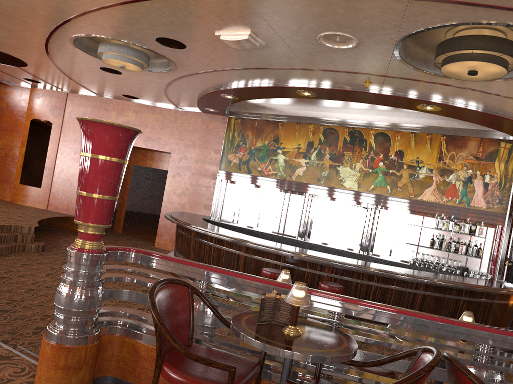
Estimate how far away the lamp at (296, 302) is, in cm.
220.5
